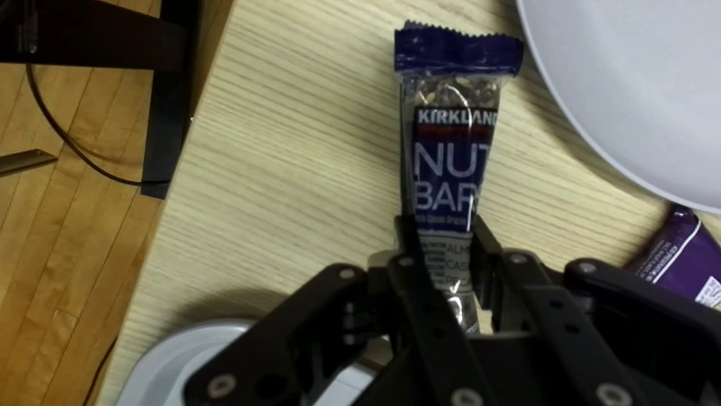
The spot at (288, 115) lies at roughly 18.6cm from the camera.
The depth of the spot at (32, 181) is 92.1cm.
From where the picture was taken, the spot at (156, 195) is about 87.0cm away.
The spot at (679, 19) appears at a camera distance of 17.7cm.
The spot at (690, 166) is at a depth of 19.0cm.
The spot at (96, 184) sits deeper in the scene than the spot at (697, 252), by 73.8cm.
